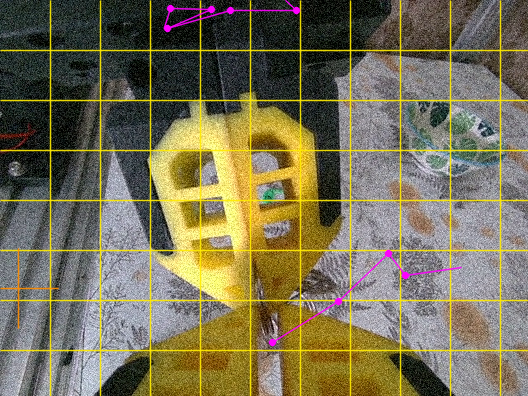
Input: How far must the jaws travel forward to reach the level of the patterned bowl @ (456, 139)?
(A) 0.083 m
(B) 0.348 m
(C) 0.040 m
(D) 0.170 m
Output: (B)
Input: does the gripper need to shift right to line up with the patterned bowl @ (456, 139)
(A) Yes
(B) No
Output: (A)
